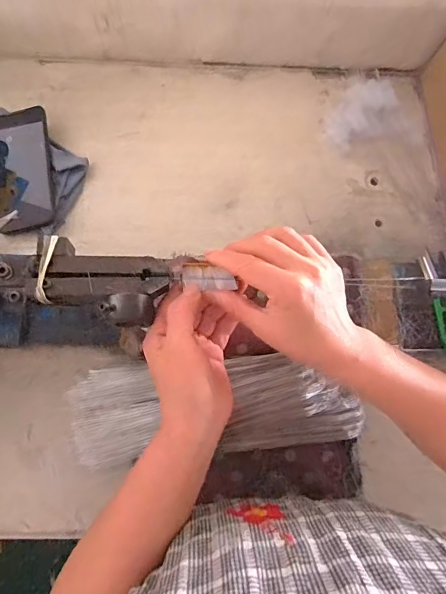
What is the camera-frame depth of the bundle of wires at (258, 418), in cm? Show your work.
Edges: (71, 433), (357, 399)
Physical span across the view ≈ 31.7 cm
Apparent span = √((357 − 71)² + (433 − 399)²) = 288 px
Focal length ≈ 400 px
Depth = focal length × physical span ÷ apparent span = 400 × 31.7 ÷ 288 = 44.0 cm
